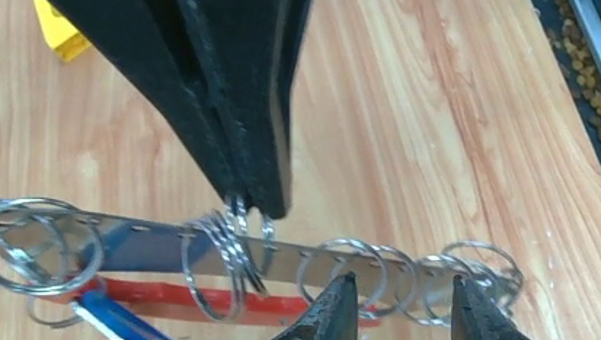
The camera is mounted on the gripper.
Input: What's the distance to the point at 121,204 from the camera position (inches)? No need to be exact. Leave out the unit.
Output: 16
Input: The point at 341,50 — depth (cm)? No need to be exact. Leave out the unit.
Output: 41
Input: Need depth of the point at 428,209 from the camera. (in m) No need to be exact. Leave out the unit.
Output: 0.34
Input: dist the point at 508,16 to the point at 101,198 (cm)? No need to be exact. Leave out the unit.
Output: 27
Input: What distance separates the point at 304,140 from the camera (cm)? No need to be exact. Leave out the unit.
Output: 38
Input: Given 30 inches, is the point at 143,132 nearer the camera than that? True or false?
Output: true
